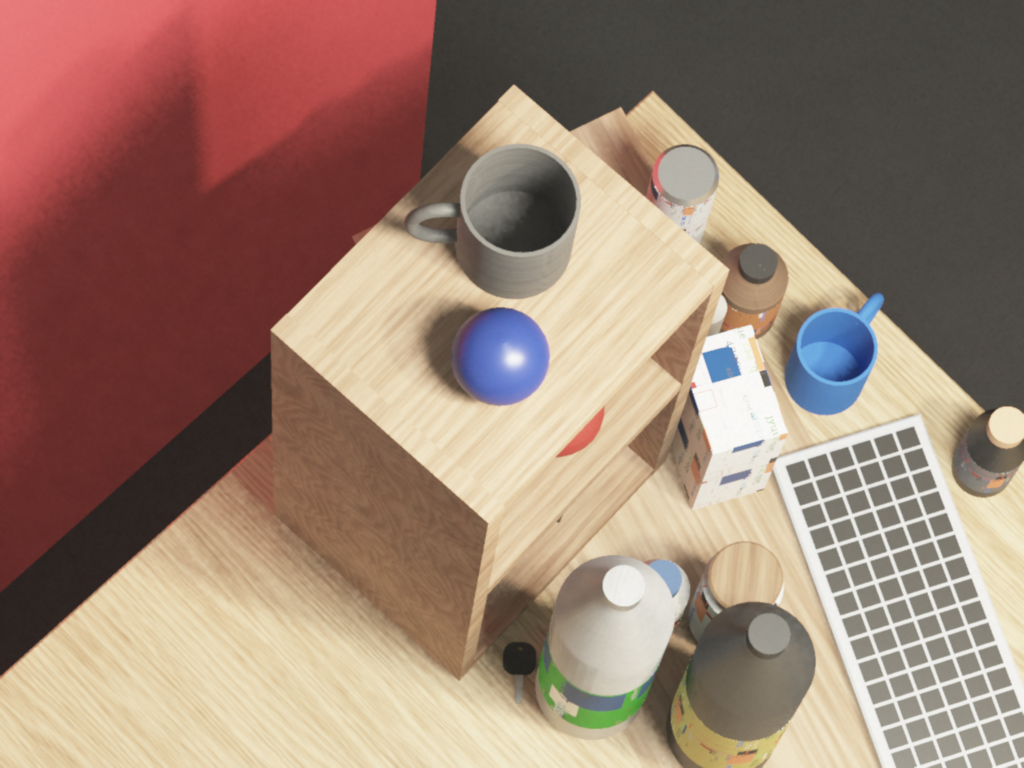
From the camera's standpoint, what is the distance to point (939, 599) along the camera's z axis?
296.8 cm

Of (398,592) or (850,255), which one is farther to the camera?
(850,255)

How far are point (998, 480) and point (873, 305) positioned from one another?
0.171 metres

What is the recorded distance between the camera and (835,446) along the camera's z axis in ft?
9.862

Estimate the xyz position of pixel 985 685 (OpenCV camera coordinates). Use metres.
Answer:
(0.375, 0.239, 2.949)

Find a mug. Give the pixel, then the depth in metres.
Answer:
(509, 221), 2.567 metres

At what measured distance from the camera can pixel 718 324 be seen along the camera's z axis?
2963mm

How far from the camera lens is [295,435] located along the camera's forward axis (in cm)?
271.7

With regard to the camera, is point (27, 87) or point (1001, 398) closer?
point (27, 87)

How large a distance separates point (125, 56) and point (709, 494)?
0.575 metres

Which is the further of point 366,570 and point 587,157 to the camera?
point 366,570

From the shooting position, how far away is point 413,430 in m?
2.521

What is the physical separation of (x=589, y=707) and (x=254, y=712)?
10.97 inches

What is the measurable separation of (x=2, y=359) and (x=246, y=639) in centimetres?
43.0

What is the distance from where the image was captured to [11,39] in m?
2.679

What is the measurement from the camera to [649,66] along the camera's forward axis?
13.214 feet

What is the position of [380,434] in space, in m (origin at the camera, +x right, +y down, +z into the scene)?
(-0.089, 0.034, 2.535)

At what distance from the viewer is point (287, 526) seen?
2.972 meters

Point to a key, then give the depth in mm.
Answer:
(519, 664), 2947 mm
